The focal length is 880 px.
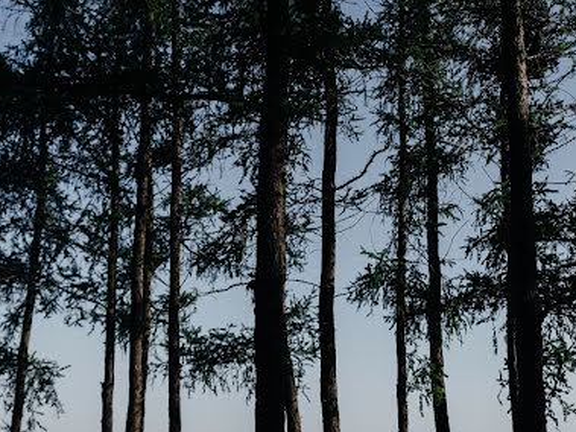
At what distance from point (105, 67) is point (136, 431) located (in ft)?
34.5

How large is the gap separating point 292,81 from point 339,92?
58 centimetres

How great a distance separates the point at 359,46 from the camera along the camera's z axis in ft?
28.6

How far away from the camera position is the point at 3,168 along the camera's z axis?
9.20 m

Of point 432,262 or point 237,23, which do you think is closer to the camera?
point 237,23

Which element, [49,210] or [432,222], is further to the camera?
[49,210]

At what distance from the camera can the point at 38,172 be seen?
985 centimetres

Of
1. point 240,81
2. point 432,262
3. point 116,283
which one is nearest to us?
point 240,81

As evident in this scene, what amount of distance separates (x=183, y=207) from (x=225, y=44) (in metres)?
9.09

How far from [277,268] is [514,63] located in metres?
3.90

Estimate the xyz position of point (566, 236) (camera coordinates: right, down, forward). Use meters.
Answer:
(4.27, 0.31, 13.22)

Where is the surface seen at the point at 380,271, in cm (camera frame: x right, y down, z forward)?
(164, 96, 1535)

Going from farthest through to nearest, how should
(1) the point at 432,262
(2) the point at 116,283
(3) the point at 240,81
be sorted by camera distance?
1. (2) the point at 116,283
2. (1) the point at 432,262
3. (3) the point at 240,81

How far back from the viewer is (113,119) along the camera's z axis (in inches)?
360

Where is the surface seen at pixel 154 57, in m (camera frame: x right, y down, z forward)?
(-1.37, -1.64, 9.01)

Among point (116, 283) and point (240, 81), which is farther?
point (116, 283)

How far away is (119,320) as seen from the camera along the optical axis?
18531 mm

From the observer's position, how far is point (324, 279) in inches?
636

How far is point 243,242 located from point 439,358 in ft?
13.3

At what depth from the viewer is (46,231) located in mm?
19553

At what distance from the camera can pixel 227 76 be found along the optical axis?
9.27 metres

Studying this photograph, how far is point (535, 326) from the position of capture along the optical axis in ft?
31.6

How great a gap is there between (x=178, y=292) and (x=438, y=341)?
569 cm
